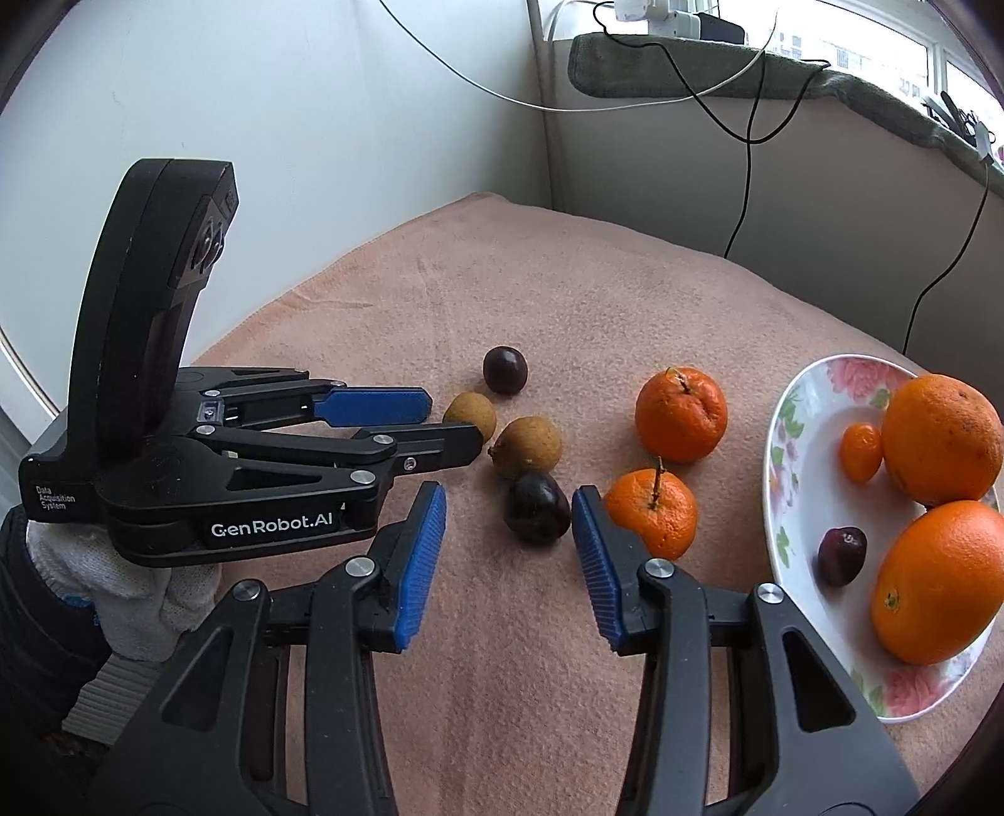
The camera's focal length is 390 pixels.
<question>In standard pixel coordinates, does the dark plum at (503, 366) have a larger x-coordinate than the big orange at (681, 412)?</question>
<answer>no</answer>
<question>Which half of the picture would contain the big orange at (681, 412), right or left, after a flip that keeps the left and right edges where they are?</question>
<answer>right</answer>
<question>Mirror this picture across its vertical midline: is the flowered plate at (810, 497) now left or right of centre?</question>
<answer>left</answer>
